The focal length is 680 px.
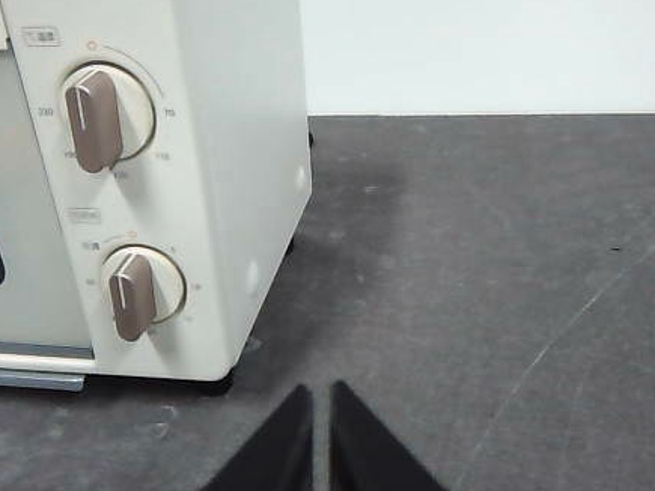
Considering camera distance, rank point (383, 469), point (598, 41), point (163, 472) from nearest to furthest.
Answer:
point (383, 469), point (163, 472), point (598, 41)

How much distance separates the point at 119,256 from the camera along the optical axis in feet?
0.91

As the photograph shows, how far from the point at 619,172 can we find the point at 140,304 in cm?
43.1

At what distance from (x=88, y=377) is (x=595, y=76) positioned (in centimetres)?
55.5

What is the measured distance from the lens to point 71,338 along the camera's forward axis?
31.2 centimetres

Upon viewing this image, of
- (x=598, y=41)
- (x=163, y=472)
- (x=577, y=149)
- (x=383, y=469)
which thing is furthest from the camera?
(x=598, y=41)

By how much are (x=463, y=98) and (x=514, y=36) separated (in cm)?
7.6

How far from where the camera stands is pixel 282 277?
0.44m

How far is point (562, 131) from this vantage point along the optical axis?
2.122 feet

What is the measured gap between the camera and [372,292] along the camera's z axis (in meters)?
0.42

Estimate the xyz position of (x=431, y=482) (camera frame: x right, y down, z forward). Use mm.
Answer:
(13, 30, 86)

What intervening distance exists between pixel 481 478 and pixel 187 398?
0.476 ft

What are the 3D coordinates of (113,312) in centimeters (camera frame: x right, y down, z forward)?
(-9.3, 2.9, 29.4)

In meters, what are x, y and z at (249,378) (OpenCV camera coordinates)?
(-0.040, 0.069, 0.349)

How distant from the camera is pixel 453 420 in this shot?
316mm

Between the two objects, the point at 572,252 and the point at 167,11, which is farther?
the point at 572,252

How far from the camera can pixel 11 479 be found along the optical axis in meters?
0.30

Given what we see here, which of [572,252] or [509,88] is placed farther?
[509,88]

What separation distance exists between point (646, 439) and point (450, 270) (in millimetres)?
163

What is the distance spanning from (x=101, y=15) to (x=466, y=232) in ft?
1.02

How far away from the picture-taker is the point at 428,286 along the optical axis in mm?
418

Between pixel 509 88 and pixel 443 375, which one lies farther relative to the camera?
pixel 509 88

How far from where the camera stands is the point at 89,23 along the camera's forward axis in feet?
0.76
